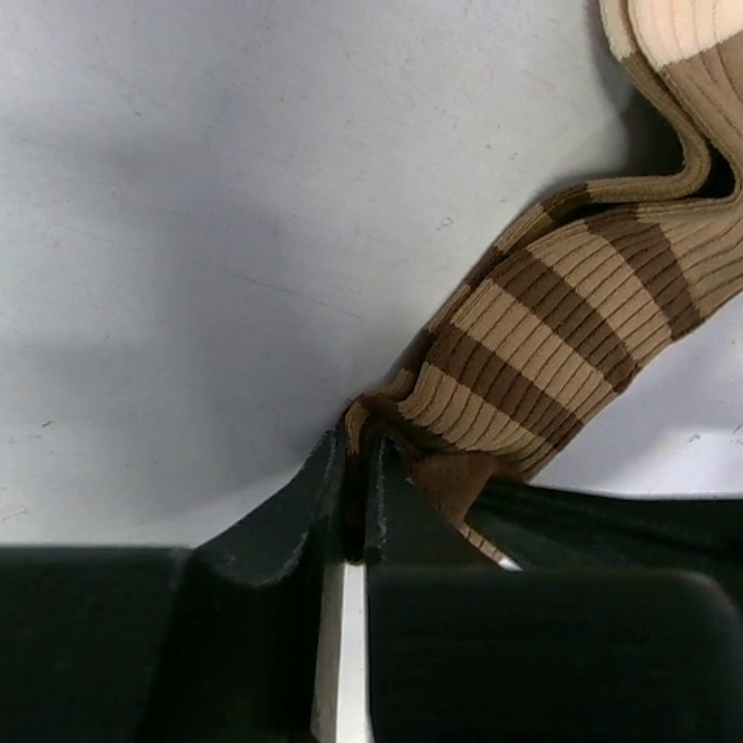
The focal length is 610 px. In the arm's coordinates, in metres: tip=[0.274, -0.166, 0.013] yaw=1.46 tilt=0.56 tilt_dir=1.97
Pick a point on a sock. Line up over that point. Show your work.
Sock: pixel (618, 263)
Spot straight below the gripper: (351, 430)
Offset right in the image ≈ 0.073 m
Offset up in the image ≈ 0.034 m
Image right, in the arm's axes = (cos(yaw), sin(yaw)) = (cos(1.46), sin(1.46)) = (0.111, 0.994)
Image up, in the arm's axes = (-sin(yaw), cos(yaw)) = (-0.994, 0.111)
Move = offset right * image right + offset up * image up = 0.073 * (0.111, 0.994) + 0.034 * (-0.994, 0.111) = (-0.026, 0.076) m
New position = tip + move = (0.274, -0.166) + (-0.026, 0.076) = (0.248, -0.090) m
Length of the move = sqrt((-0.026)^2 + 0.076^2) = 0.080 m
Lined up before the move (within 0.02 m)? 0.080 >= 0.02, so no
